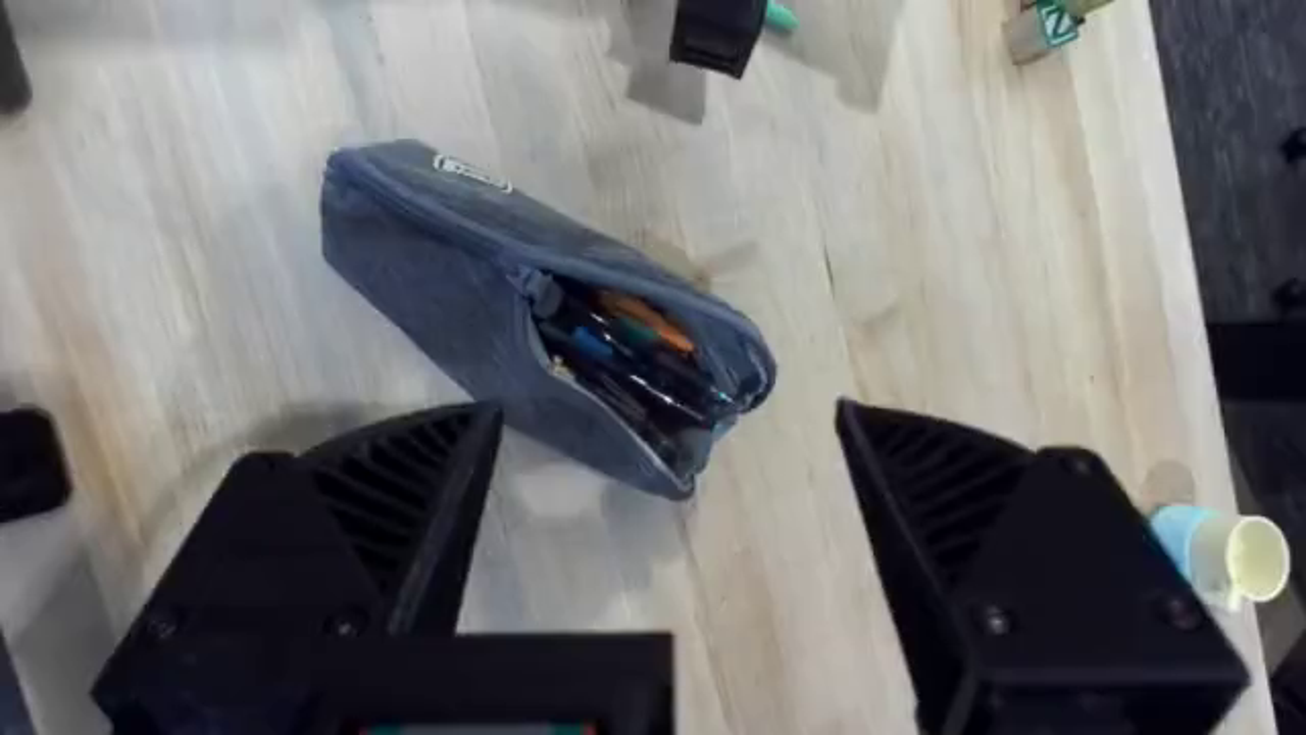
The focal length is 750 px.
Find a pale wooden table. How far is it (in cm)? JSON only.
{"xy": [919, 268], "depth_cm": 48.6}
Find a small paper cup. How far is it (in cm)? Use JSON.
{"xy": [1219, 550], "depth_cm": 49.1}
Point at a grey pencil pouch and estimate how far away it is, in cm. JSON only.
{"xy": [513, 307], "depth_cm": 32.1}
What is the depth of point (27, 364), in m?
0.333
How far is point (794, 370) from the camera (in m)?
0.457
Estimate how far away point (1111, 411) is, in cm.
54.1
